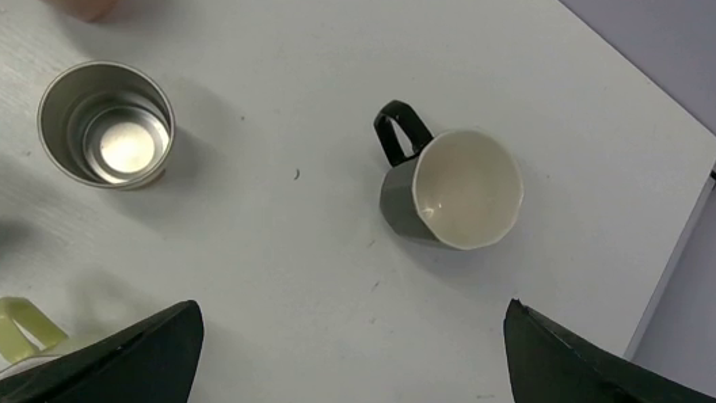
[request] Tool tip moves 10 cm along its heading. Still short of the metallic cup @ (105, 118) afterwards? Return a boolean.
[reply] True
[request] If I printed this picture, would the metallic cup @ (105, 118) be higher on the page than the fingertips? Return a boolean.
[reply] True
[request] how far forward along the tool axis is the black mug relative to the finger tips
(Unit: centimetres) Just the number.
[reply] 18.6
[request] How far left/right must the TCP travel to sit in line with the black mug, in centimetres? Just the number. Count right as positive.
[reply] 6.0
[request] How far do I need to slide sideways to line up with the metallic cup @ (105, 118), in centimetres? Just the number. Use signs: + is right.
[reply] -19.3
